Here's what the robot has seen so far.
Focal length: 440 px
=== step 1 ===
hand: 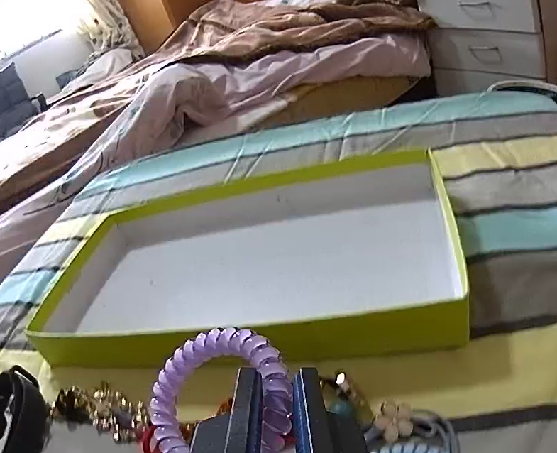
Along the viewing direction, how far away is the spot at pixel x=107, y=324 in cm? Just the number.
29.1
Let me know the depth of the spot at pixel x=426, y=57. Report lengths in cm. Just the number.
120.9
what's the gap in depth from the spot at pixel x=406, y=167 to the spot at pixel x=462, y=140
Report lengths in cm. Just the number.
5.4
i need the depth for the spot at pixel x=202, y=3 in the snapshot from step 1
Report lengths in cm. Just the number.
230.7
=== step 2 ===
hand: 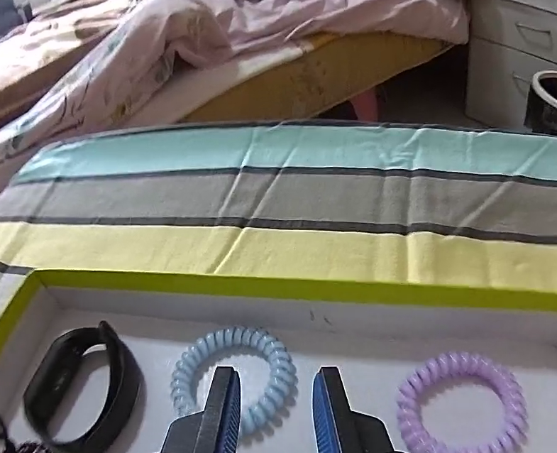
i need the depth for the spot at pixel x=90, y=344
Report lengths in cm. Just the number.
19.8
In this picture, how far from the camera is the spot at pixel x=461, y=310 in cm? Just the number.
16.5
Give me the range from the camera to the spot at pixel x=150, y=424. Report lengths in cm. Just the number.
17.0
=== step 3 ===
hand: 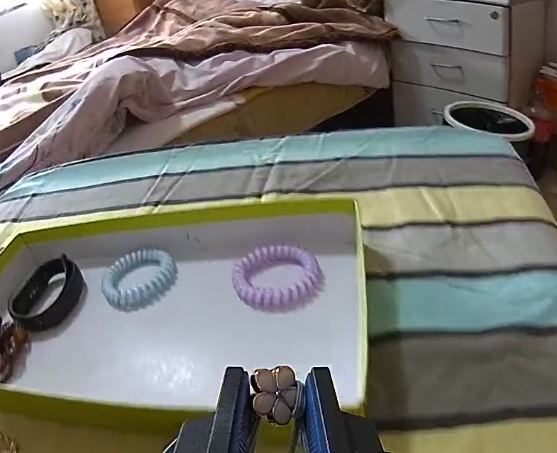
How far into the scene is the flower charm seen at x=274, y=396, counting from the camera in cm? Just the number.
11.1
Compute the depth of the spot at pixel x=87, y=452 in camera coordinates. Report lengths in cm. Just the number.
18.6
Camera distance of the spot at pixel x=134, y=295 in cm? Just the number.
26.8
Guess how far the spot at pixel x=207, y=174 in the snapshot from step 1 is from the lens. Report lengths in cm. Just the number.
45.2
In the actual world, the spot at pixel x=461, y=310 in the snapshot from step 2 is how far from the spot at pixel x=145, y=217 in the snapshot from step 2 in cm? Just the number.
20.6
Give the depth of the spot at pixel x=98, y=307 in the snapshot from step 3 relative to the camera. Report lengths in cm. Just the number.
27.5
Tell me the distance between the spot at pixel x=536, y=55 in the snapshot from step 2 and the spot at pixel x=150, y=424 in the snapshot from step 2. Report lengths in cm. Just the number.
118.1
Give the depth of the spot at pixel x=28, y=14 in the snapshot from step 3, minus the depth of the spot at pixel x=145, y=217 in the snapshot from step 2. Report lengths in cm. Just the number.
204.6
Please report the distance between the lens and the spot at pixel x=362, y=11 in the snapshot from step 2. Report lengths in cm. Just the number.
84.8
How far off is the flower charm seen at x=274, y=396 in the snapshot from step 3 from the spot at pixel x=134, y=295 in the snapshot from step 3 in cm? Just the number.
18.2
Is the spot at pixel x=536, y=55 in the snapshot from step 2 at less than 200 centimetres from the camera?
yes
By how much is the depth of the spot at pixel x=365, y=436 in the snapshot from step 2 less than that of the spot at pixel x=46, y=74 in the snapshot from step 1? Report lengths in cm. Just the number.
246.9
